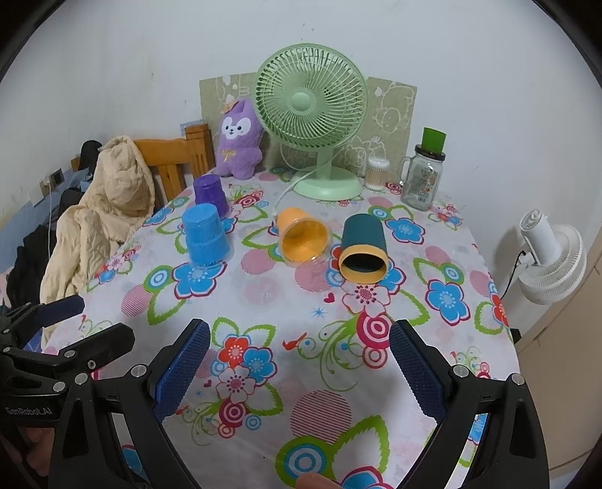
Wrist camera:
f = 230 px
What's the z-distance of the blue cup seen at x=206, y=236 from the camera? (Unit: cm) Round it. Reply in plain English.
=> Roughly 30cm.
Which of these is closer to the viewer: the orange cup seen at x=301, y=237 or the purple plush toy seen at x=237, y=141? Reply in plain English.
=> Looks like the orange cup.
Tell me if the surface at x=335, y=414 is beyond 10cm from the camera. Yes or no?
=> Yes
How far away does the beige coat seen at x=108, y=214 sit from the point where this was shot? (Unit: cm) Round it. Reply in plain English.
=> Maybe 56cm.
